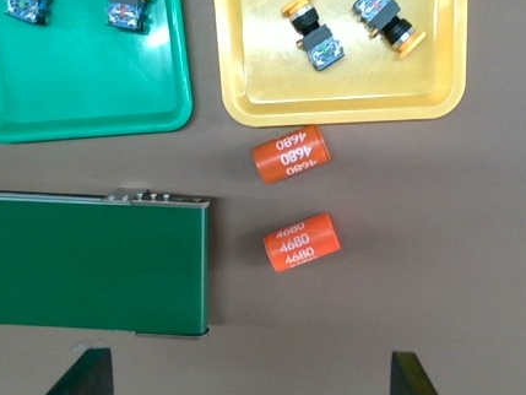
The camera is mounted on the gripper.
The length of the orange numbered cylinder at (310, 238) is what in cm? 8.2 cm
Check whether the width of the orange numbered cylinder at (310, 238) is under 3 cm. no
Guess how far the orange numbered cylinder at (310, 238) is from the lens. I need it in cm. 55.1 cm
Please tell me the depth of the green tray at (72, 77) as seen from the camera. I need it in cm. 54.8 cm
